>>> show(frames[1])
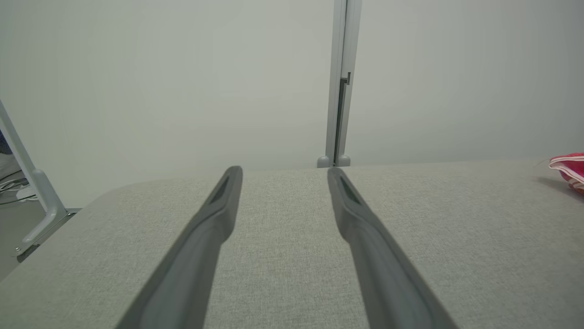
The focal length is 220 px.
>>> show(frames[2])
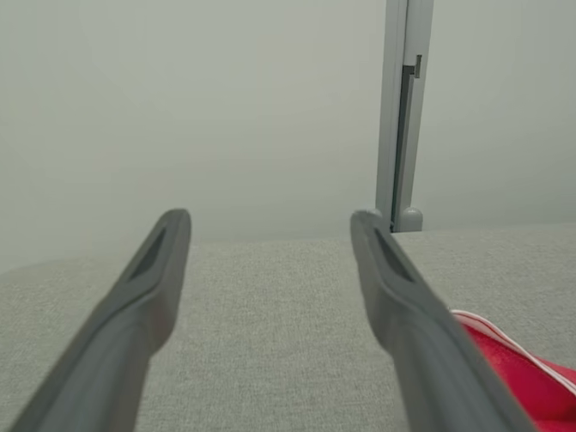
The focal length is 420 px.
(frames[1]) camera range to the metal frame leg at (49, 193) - 75 centimetres
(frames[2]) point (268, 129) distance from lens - 69 centimetres
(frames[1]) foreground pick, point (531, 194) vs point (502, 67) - point (531, 194)
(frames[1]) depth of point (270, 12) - 56 centimetres
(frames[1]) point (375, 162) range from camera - 77 centimetres
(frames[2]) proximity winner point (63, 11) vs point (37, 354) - point (37, 354)
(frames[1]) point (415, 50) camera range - 61 centimetres
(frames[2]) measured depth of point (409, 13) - 61 centimetres
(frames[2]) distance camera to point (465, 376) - 6 centimetres
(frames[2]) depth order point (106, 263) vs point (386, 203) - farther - point (386, 203)
